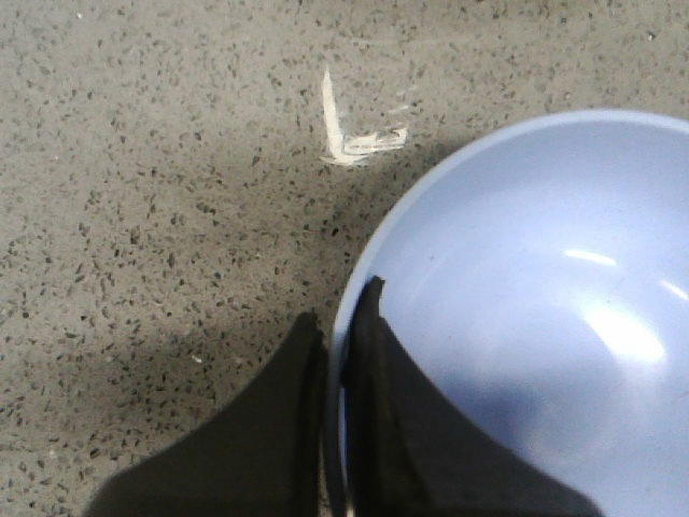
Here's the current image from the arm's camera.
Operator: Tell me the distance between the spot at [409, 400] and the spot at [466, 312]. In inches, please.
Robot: 3 inches
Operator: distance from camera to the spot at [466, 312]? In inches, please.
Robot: 7 inches
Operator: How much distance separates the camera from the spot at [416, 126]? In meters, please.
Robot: 0.18 meters
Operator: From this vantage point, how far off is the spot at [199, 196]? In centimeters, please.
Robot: 17 centimeters
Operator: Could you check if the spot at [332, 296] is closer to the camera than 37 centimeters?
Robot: yes
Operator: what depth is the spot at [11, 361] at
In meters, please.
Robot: 0.16 meters
